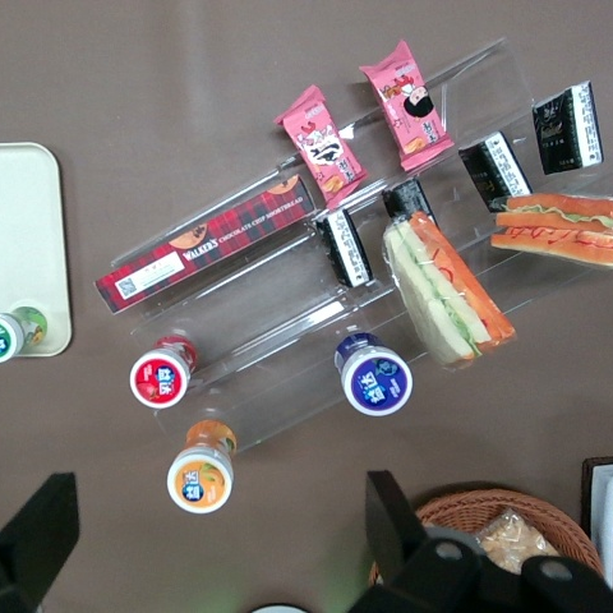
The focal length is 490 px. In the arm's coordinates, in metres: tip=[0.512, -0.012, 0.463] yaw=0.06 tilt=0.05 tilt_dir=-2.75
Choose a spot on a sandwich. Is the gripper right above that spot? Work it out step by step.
Sandwich: pixel (571, 230)
Spot straight below the gripper: (270, 295)
Gap right in the picture ~ 0.247 m
Gap up in the picture ~ 0.075 m
Picture right, in the arm's axes = (cos(yaw), sin(yaw)) = (cos(0.06), sin(0.06)) = (0.998, 0.060)
Picture up, in the arm's axes = (-sin(yaw), cos(yaw)) = (-0.060, 0.998)
Move = gap right * picture right + gap up * picture up = 0.247 * (0.998, 0.060) + 0.075 * (-0.060, 0.998) = (0.242, 0.090) m
New position = tip + move = (0.512, -0.012) + (0.242, 0.090) = (0.754, 0.078) m
Distance to move = sqrt(0.242**2 + 0.090**2) = 0.258 m
Lined up (within 0.02 m)? 0.258 >= 0.02, so no
